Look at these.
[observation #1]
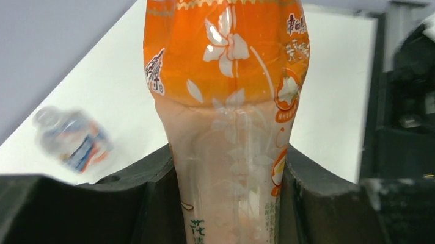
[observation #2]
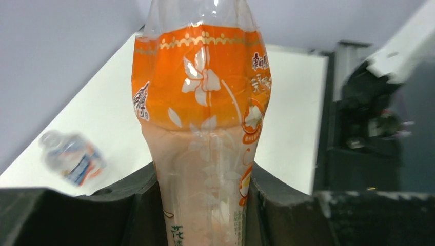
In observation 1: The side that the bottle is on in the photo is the left.
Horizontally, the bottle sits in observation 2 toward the left.
